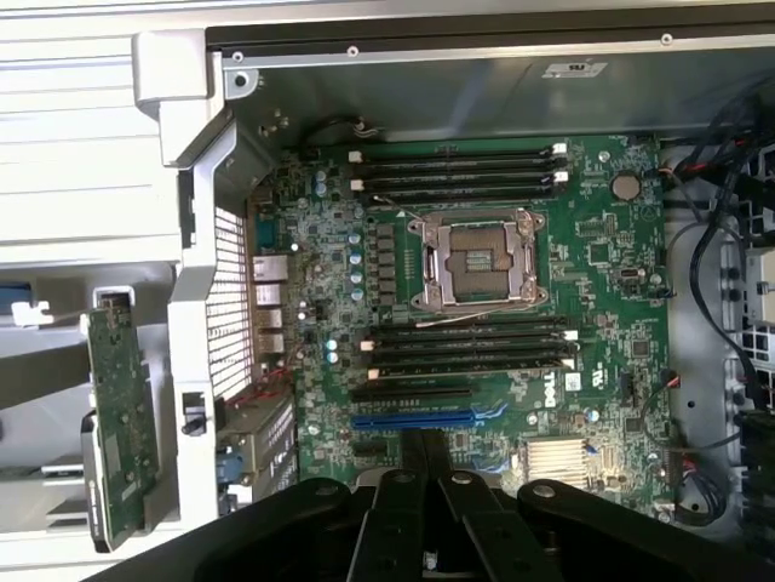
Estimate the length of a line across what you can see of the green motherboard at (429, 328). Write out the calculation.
Physical span: about 28.8 cm
Opposite edges: (282, 331), (666, 324)
Apparent span = sqrt((666 - 282)^2 + (331 - 324)^2) = 384 px
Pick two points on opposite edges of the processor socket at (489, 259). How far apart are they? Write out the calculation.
Physical span: about 8.2 cm
Opposite edges: (423, 263), (534, 258)
Apparent span = sqrt((534 - 423)^2 + (263 - 258)^2) = 111 px
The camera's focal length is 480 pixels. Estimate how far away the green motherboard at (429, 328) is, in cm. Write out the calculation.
Depth = focal length * physical span / apparent span = 480 * 28.8 / 384 = 36.0 cm
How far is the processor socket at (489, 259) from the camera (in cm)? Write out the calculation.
Depth = focal length * physical span / apparent span = 480 * 8.2 / 111 = 35.5 cm
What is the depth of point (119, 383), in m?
0.319
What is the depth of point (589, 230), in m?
0.355
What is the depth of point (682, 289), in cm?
35.9
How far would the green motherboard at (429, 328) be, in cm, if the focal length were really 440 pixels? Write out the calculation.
Depth = focal length * physical span / apparent span = 440 * 28.8 / 384 = 33.0 cm
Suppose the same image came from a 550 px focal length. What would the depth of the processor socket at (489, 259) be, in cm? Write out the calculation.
Depth = focal length * physical span / apparent span = 550 * 8.2 / 111 = 40.6 cm
